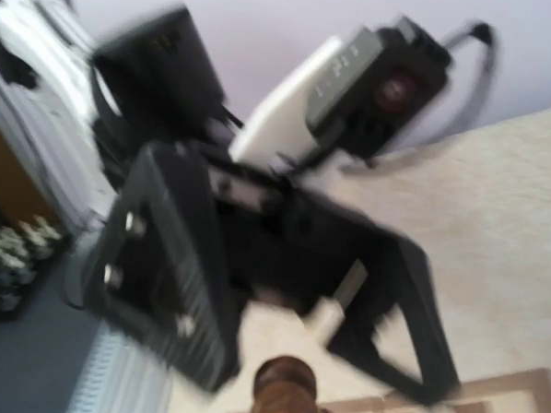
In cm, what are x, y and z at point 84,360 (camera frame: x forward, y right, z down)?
(59.1, -25.8, 20.8)

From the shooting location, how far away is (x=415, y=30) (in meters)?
0.154

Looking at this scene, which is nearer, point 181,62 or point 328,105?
point 328,105

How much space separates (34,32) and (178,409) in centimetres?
39.4

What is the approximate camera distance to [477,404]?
1.119ft

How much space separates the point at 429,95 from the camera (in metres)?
0.169

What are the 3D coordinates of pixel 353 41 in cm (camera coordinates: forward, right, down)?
(16.2, 2.8, -5.9)

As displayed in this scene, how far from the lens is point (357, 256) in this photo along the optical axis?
0.691 feet

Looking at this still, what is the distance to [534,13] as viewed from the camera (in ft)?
2.103

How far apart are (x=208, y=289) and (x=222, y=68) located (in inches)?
25.54

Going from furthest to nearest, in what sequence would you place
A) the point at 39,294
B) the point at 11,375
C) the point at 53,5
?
the point at 39,294
the point at 11,375
the point at 53,5

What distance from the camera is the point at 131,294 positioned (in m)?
0.154

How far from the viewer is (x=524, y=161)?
59.8cm

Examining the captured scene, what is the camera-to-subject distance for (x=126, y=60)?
0.690ft

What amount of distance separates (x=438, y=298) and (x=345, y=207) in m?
0.314

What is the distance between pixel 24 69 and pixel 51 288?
0.476 meters

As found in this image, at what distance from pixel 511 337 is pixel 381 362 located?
10.97 inches

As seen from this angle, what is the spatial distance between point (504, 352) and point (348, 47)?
351 mm

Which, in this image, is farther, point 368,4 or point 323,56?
point 368,4

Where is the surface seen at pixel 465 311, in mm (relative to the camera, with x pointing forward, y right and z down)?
(447, 191, 105)

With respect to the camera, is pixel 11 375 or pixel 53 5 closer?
pixel 53 5

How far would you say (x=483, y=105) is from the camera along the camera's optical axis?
73.2 centimetres

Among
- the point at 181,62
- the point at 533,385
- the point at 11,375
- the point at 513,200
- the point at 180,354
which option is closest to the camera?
the point at 180,354
